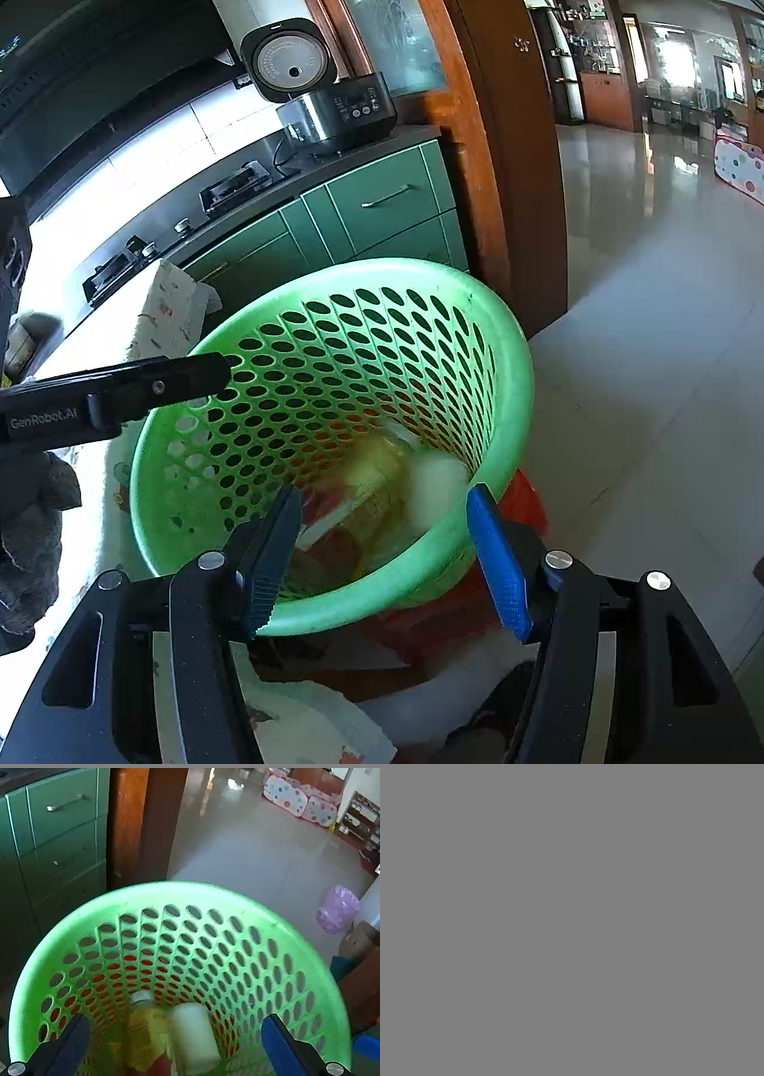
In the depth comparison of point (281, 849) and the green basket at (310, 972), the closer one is the green basket at (310, 972).
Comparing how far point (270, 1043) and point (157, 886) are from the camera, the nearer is point (270, 1043).
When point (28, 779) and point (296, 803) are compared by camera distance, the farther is point (296, 803).
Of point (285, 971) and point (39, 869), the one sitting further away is point (39, 869).
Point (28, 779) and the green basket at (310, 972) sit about 75.2 cm from each other.
